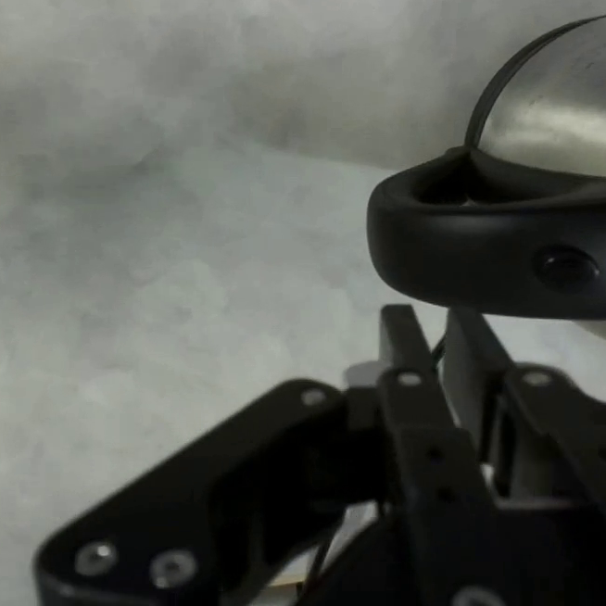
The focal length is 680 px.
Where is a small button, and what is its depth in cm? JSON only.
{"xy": [566, 268], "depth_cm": 20.4}
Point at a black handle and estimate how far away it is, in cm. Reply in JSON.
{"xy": [489, 250], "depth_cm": 21.0}
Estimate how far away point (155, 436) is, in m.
0.505
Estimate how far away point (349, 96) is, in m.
0.416
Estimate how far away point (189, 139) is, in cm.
43.2
